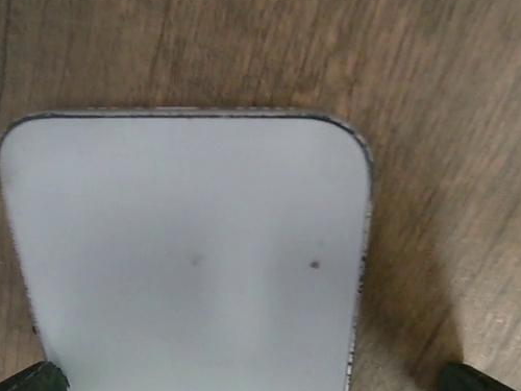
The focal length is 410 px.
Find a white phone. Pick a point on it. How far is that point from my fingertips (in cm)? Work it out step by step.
Where the fingertips would meet: at (252, 389), depth: about 9.5 cm
White phone: at (191, 240), depth: about 8.0 cm
Ahead = object depth - fingertip depth = 8.0 - 9.5 = -1.5 cm
Right of the fingertips: about -1.2 cm
Down from the fingertips: about -3.5 cm
Distance = sqrt(ahead^2 + right^2 + down^2) = sqrt((-1.5)^2 + (-1.2)^2 + (-3.5)^2) = 4.0 cm
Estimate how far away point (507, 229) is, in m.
0.08
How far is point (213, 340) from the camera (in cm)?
9.0
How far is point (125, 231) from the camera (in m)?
0.08
